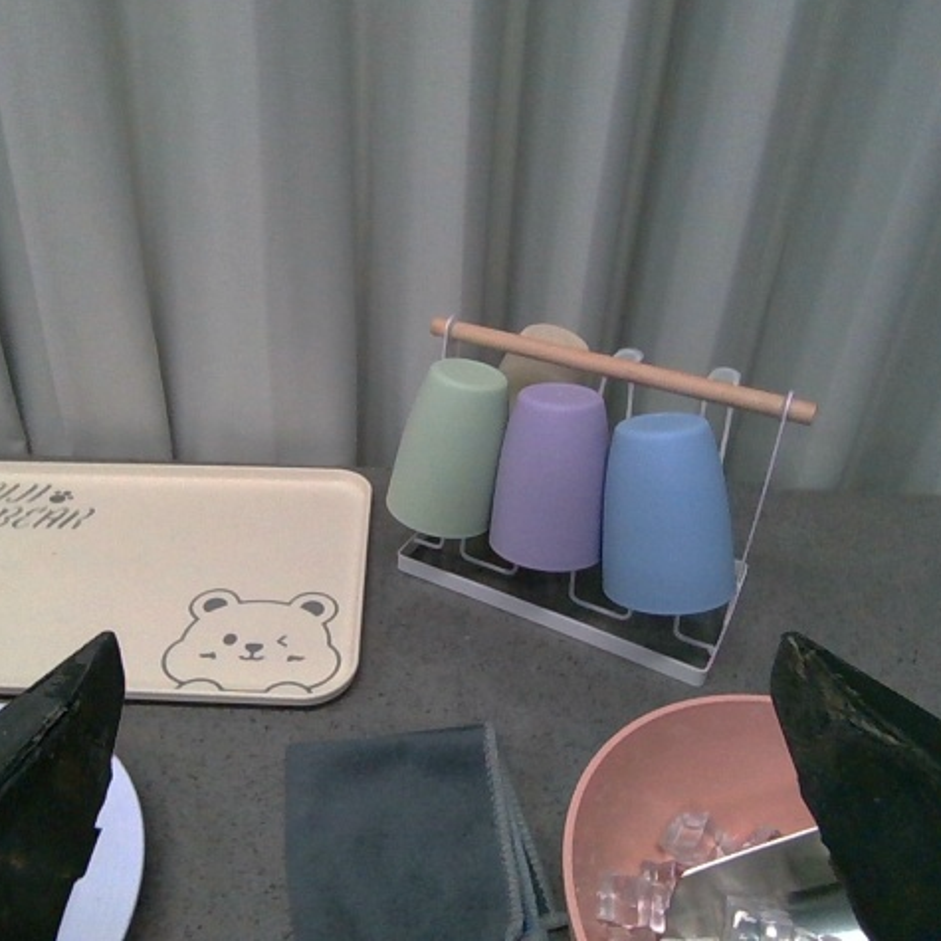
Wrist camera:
Q1. Is the gripper going to be short of the pink bowl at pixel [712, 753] even after moving 10 cm in the direction it points?
A. No
B. Yes
A1. B. Yes

Q2. Using the camera on my hand, how far up or down is the pink bowl from where I point?
A. up: 23 cm
B. down: 23 cm
A2. B. down: 23 cm

Q3. left or right for the pink bowl
A. right
B. left
A3. A. right

